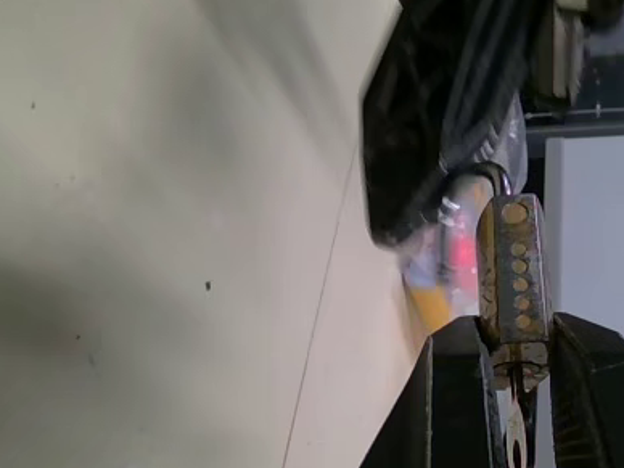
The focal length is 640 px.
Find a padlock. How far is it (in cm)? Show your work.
Location: (512, 275)
Edges: (508, 194), (521, 401)
Size in pixels = √((521 - 508)² + (401 - 194)²) = 207 px
Real size ≈ 3.5 cm
Distance = focal length · real size / size in pixels = 640 · 3.5 / 207 = 10.8 cm
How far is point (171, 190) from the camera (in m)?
0.179
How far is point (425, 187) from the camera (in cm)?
11.2
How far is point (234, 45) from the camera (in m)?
0.210
